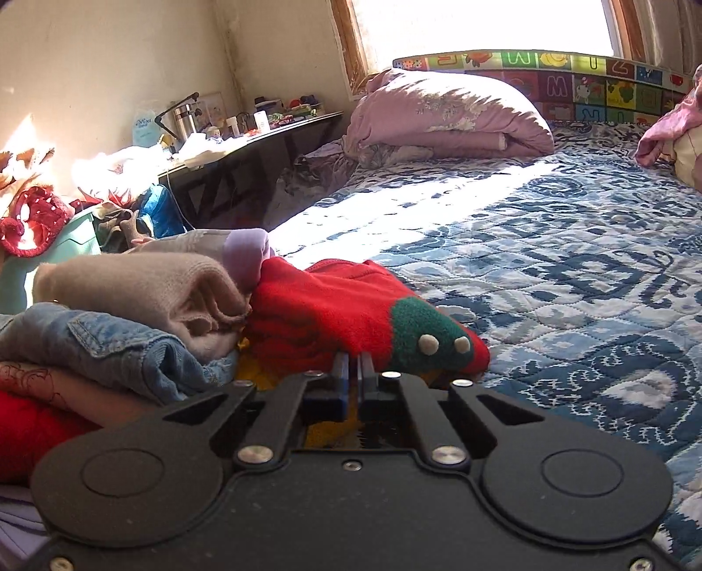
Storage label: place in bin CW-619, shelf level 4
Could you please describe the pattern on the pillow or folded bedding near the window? A floral print
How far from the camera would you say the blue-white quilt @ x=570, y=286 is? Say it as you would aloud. thirty-four centimetres
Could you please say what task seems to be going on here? Folding and stacking clothes
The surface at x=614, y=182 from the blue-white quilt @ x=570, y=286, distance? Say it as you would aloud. fifty-six centimetres
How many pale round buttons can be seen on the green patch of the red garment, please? Two
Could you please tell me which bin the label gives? The label gives bin CW-619.
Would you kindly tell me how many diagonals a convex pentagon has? A convex pentagon has five diagonals.
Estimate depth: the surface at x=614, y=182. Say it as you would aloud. sixty-one centimetres
